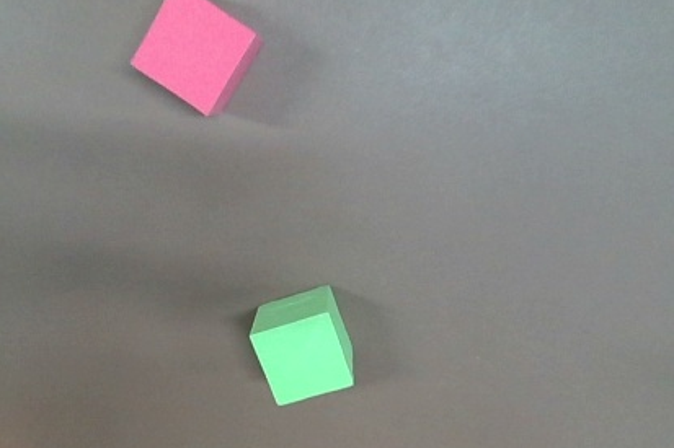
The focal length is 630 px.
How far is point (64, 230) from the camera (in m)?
0.501
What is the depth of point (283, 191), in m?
0.477
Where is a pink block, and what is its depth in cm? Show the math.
Position in the image: (196, 51)
Edges: (169, 89), (222, 11)
Apparent size = sqrt((222 - 169)**2 + (89 - 11)**2) = 94 px
True size ~ 5.9 cm
Distance from the camera = focal length * true size / apparent size = 630 * 5.9 / 94 = 39.5 cm
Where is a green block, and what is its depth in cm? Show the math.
Position in the image: (297, 336)
Edges: (287, 298), (317, 395)
Apparent size = sqrt((317 - 287)**2 + (395 - 298)**2) = 102 px
True size ~ 7.5 cm
Distance from the camera = focal length * true size / apparent size = 630 * 7.5 / 102 = 46.3 cm
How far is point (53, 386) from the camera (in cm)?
54.5
